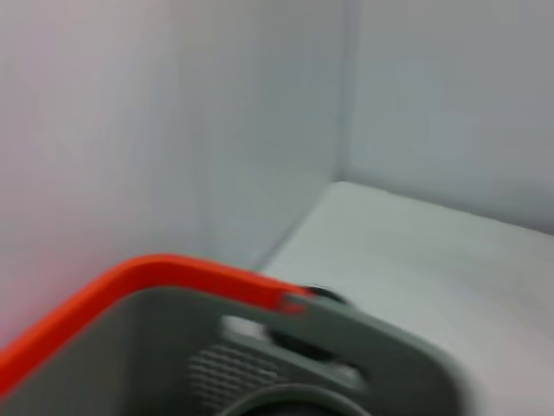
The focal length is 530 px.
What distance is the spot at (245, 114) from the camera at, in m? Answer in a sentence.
The spot at (245, 114) is at a depth of 0.556 m.
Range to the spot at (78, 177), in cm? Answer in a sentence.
The camera is separated from the spot at (78, 177) by 36.7 cm.
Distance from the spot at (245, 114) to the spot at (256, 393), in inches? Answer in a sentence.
In the real scene, the spot at (256, 393) and the spot at (245, 114) are separated by 11.1 in, point to point.
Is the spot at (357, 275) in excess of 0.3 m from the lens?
yes
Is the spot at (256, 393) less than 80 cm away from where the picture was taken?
yes
